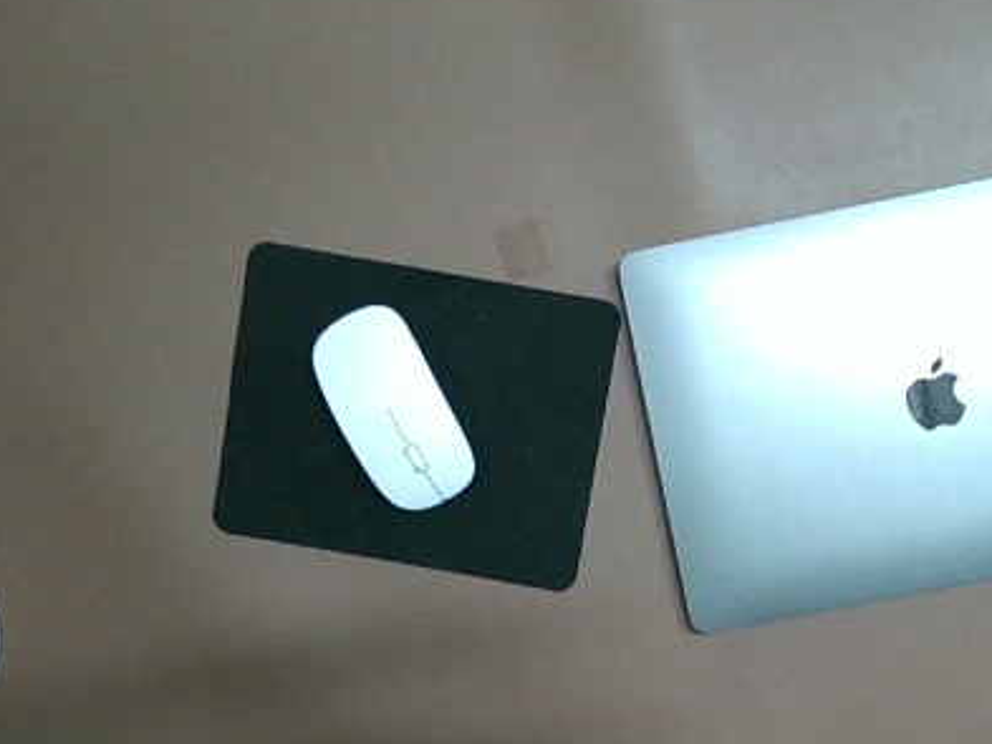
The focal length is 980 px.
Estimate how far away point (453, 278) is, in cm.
52.9
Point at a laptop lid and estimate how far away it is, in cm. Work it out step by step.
Location: (945, 387)
Endpoints: (897, 199), (973, 578)
Size in the image = sqrt((973 - 897)^2 + (578 - 199)^2) = 387 px
True size: about 20.7 cm
Depth = focal length * true size / size in the image = 980 * 20.7 / 387 = 52.4 cm
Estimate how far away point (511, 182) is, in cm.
52.3
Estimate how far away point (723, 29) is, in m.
0.512
